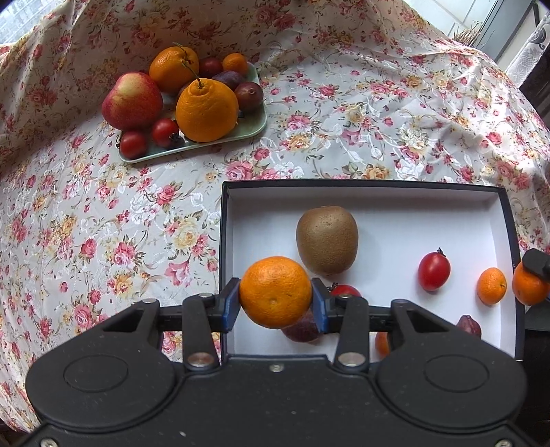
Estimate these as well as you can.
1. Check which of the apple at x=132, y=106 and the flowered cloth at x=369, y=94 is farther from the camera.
The flowered cloth
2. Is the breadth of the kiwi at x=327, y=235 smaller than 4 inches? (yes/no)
Yes
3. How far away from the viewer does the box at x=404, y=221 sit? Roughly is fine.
10 inches
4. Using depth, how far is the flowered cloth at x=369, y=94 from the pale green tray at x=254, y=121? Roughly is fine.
6 inches
